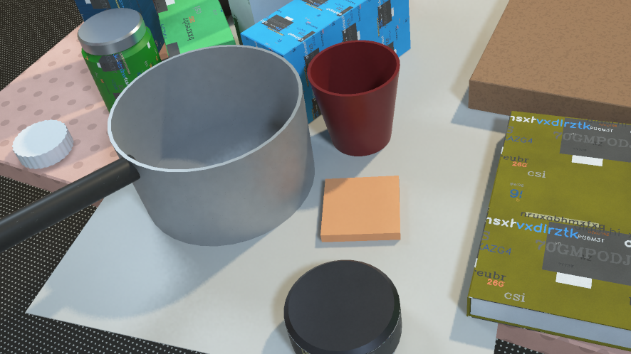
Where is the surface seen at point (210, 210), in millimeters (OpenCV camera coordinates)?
(-86, 28, 546)

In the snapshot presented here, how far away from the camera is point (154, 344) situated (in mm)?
1594

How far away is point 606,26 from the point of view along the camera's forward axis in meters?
0.665

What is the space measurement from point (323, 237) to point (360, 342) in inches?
4.96

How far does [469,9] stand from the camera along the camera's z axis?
0.785m

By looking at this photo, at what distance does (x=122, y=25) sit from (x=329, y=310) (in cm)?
36.5

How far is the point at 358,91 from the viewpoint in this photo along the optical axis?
25.77 inches

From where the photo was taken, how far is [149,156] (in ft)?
2.117

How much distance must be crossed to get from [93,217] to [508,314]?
38.3 centimetres

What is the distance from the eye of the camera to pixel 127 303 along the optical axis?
1.805 feet

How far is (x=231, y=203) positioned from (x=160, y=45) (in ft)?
1.148

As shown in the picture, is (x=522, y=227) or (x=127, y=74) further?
(x=127, y=74)

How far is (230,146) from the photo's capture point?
0.666 m

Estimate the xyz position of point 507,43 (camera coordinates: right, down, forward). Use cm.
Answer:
(19.3, -13.4, 66.8)

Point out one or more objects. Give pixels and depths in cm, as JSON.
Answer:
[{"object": "tile", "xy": [361, 209], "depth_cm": 57.5}, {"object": "pot", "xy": [194, 132], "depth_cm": 68.5}, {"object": "can", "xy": [343, 311], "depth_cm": 47.5}, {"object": "cap", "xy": [43, 144], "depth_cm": 68.9}]

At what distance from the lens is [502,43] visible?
0.669 metres

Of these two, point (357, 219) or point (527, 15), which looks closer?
point (357, 219)

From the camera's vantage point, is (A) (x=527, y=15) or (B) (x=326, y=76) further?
(A) (x=527, y=15)
